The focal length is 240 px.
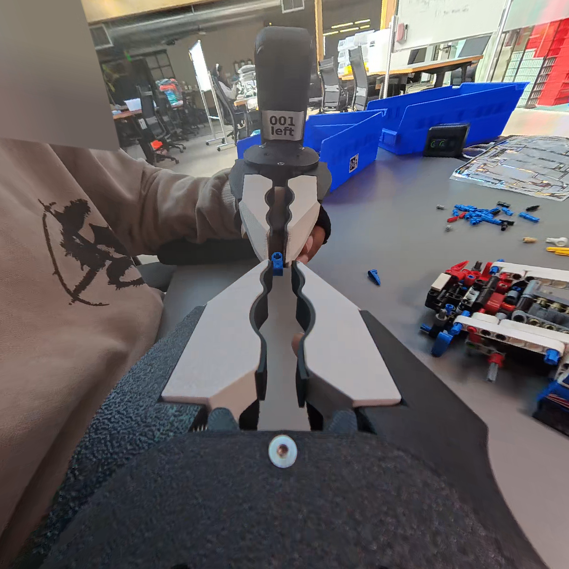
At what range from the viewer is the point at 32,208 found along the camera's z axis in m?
0.200

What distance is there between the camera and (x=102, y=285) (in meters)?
0.228

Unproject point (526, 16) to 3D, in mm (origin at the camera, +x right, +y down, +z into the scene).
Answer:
(3337, -3692, 3292)

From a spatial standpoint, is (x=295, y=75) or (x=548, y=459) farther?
(x=295, y=75)

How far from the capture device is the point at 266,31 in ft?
0.569

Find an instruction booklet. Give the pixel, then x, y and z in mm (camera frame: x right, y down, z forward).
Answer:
(517,172), at (392, -188, 402)

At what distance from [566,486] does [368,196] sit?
418 millimetres

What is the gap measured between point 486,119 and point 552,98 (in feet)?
16.209

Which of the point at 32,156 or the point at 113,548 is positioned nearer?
the point at 113,548

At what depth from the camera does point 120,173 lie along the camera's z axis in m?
0.308

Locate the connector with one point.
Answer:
[277,264]

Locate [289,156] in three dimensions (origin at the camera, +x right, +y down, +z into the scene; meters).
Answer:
(0.005, -0.123, 0.228)

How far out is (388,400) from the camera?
0.064 meters

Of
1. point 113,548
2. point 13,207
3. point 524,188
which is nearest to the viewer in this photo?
point 113,548

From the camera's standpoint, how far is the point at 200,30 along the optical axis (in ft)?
16.265

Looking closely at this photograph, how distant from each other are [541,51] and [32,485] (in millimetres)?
6019

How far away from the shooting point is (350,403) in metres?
0.063

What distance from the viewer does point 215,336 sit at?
8.2cm

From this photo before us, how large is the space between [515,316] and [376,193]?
0.342 metres
